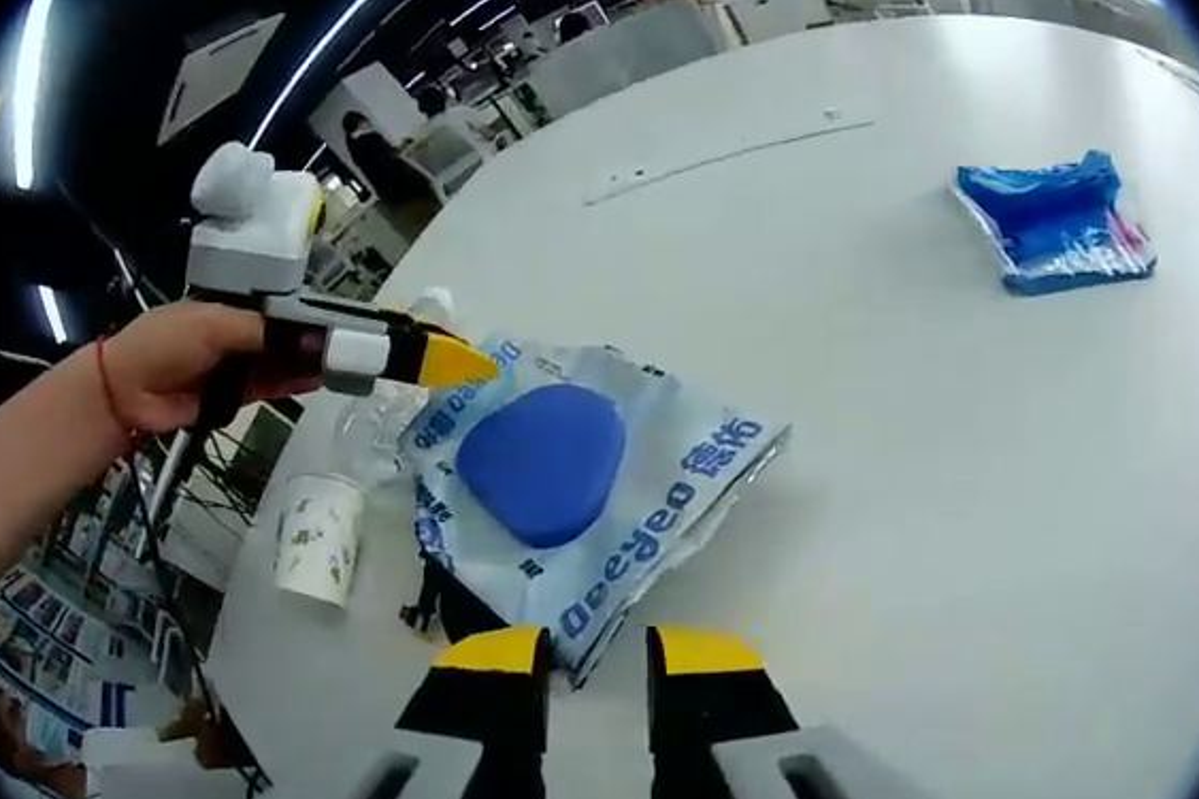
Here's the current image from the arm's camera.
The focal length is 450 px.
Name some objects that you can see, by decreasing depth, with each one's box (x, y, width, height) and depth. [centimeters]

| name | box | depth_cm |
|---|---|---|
| white paper cup | [275, 475, 89, 132] | 24.5 |
| small black object | [400, 554, 107, 89] | 19.3 |
| blue and white plastic package | [403, 337, 387, 349] | 14.4 |

